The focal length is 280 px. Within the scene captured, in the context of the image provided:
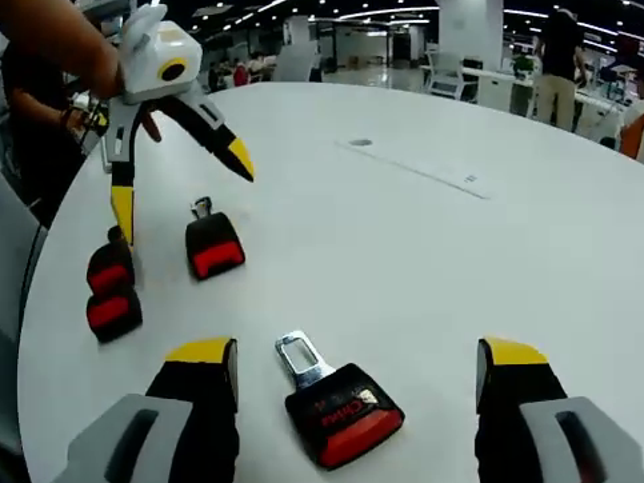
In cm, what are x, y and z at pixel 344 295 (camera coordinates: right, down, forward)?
(1.7, 4.0, 20.8)

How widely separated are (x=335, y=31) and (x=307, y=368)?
22.522 feet

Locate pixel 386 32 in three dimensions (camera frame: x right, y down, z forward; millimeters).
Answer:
(1355, -4667, 4948)

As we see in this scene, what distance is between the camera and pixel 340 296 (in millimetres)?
206

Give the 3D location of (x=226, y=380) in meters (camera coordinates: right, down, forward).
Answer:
(-0.033, 0.047, 0.083)

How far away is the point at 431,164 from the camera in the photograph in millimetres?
384

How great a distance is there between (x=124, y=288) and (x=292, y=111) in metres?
0.693

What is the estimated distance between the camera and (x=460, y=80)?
221.8cm

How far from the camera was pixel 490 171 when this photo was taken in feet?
1.180

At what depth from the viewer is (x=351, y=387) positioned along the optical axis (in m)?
0.124

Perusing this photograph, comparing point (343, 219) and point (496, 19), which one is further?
point (496, 19)

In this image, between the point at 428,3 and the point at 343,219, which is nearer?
the point at 343,219

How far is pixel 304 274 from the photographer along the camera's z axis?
0.229m

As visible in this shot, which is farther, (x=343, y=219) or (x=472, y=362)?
(x=343, y=219)

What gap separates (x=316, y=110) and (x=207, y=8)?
6433 mm

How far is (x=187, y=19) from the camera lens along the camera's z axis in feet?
14.400

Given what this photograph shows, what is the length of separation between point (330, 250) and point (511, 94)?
9.553 ft

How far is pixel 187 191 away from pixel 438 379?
0.392 m

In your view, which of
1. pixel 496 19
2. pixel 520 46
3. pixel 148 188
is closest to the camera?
pixel 148 188

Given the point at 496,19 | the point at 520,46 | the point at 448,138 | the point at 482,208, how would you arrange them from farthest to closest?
the point at 520,46
the point at 496,19
the point at 448,138
the point at 482,208

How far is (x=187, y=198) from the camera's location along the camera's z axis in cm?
36.3

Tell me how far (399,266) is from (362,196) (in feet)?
0.399

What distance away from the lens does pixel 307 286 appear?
8.62 inches
